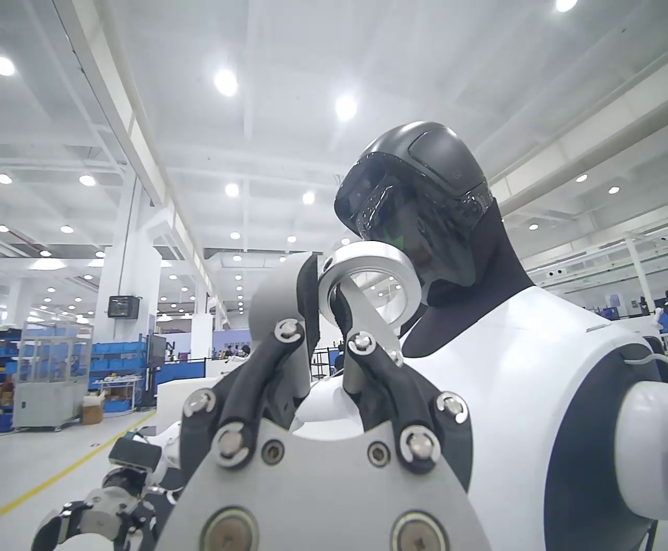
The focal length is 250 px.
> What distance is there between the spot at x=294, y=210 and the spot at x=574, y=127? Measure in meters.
6.62 m
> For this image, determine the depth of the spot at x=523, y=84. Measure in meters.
4.15 m
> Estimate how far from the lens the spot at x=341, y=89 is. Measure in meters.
4.30 m
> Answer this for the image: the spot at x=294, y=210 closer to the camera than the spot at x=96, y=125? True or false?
false
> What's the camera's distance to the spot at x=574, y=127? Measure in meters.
4.66 m
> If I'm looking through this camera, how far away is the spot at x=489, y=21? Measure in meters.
3.31 m
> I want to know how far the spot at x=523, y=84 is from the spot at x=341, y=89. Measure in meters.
3.29 m
